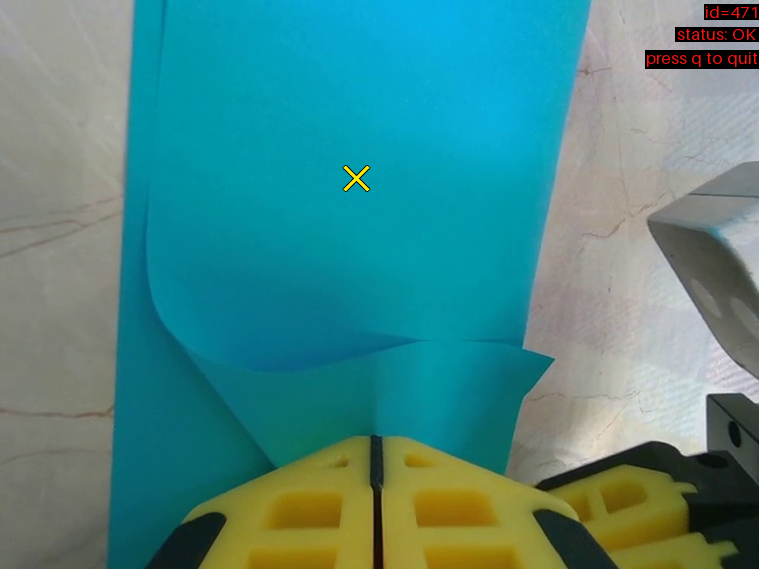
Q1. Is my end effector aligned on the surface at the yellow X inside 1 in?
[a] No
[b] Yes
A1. a

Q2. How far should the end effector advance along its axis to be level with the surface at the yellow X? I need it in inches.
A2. 0.4 in

